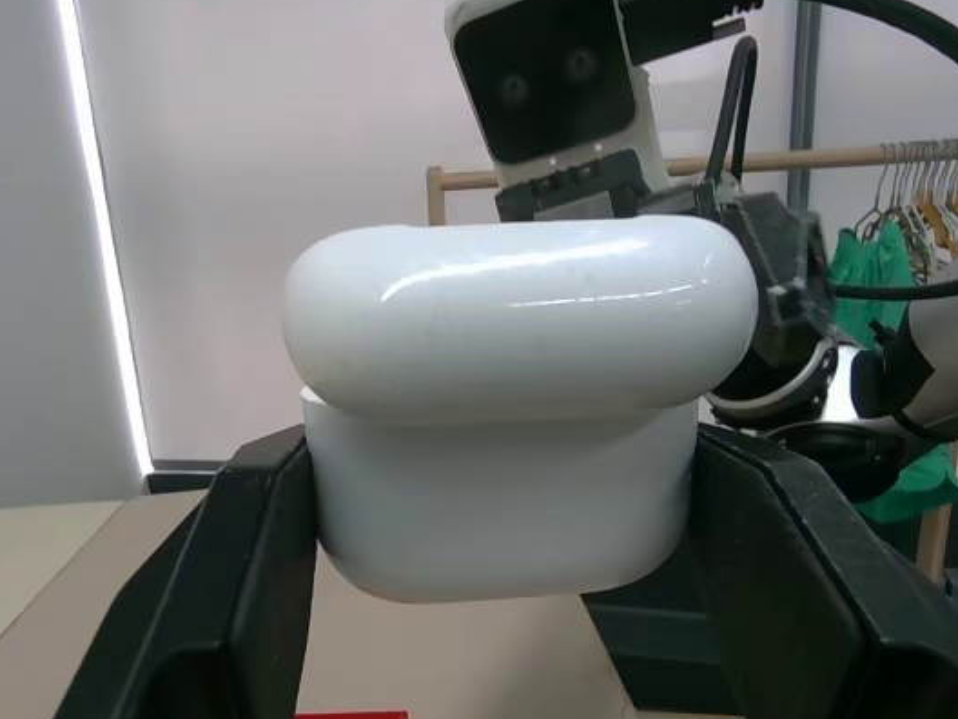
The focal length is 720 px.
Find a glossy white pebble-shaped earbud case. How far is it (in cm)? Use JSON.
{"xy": [505, 376], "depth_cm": 7.5}
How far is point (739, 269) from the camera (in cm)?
7.9
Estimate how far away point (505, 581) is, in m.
0.093
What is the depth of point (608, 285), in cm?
7.4
